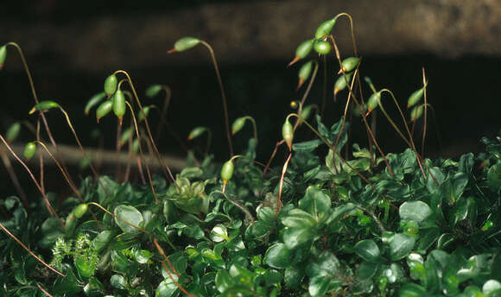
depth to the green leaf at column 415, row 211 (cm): 7.5
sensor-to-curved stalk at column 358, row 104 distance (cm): 8.5
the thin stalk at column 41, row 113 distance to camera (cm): 9.4
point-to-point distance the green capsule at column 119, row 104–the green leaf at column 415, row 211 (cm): 3.4
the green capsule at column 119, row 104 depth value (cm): 7.9
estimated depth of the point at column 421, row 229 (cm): 7.5
